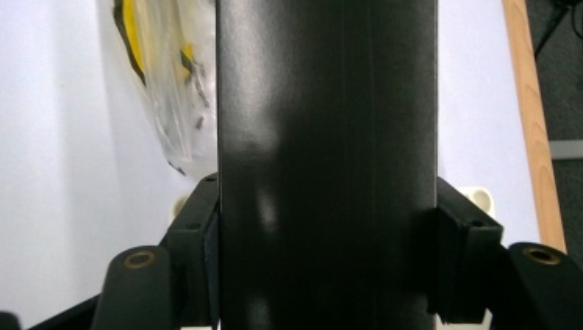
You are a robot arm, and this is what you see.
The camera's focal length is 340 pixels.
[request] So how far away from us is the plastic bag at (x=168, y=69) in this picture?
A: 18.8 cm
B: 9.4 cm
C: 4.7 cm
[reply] A: 18.8 cm
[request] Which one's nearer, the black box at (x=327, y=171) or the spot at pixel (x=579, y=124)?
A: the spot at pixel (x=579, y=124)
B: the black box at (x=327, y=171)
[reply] B: the black box at (x=327, y=171)
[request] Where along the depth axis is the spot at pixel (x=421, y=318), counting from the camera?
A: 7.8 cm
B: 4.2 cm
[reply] A: 7.8 cm
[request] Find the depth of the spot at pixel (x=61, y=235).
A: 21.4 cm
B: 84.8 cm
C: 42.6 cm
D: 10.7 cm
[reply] A: 21.4 cm
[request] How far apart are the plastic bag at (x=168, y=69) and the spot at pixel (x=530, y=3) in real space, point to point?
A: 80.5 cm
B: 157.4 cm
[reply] B: 157.4 cm
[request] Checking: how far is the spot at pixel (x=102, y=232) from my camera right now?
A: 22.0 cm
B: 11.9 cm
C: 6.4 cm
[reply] A: 22.0 cm
